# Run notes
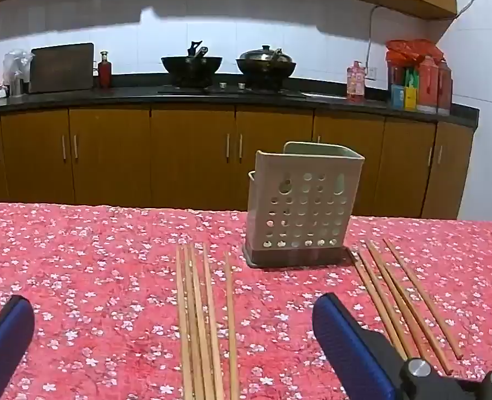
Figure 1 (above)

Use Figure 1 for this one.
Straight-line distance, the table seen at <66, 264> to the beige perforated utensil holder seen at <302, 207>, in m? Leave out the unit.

0.30

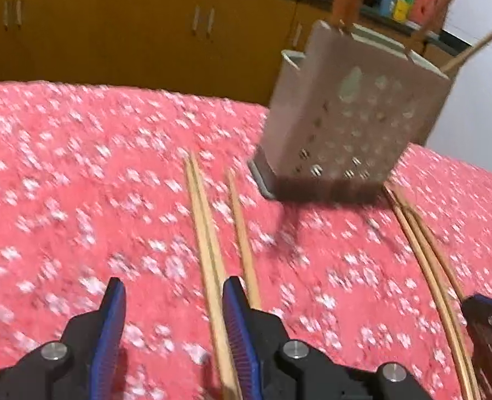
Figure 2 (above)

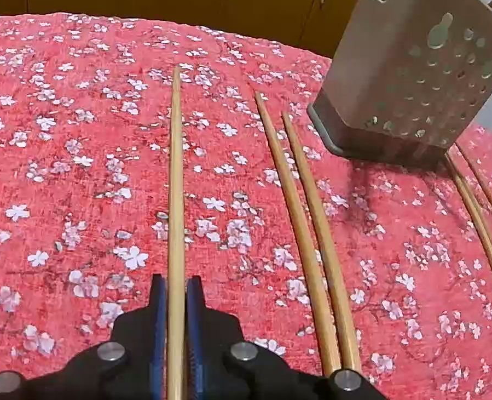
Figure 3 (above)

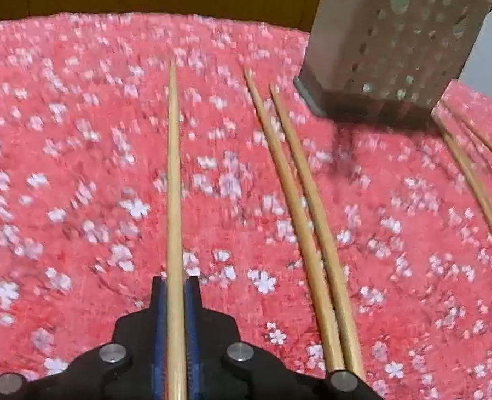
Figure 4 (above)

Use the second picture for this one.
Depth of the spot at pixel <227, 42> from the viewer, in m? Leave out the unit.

1.30

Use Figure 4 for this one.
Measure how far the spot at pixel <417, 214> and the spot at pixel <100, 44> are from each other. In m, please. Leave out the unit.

0.29

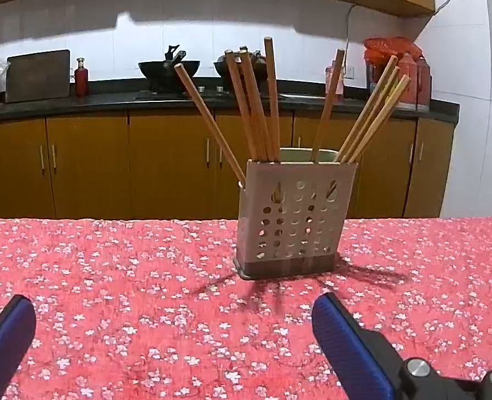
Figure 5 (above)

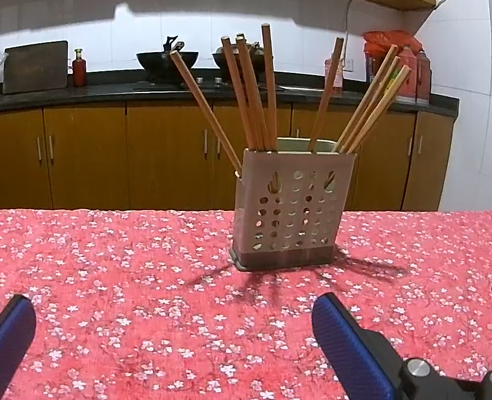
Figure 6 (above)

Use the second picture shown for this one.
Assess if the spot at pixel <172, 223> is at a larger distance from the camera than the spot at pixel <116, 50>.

no

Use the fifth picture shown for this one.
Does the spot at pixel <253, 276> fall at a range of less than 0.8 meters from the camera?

yes

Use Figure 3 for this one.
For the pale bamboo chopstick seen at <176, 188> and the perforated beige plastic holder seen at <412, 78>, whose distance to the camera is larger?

perforated beige plastic holder

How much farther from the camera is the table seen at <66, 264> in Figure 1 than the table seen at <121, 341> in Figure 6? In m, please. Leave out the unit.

0.11

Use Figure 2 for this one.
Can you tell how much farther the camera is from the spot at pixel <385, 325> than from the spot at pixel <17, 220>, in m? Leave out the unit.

0.03

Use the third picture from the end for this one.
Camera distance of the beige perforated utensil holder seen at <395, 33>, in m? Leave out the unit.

0.20

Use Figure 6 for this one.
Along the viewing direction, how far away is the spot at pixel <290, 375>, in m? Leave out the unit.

0.25

